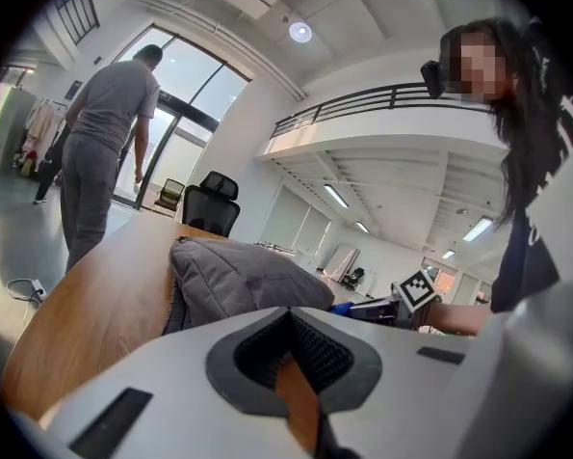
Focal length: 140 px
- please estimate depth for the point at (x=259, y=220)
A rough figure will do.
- 426 centimetres
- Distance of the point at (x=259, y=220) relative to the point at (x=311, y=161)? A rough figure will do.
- 218 centimetres
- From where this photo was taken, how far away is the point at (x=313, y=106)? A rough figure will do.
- 271 centimetres
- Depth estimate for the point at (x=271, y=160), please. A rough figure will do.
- 397 centimetres
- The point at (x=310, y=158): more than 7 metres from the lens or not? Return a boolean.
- false
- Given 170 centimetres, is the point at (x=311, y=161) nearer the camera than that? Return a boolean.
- false
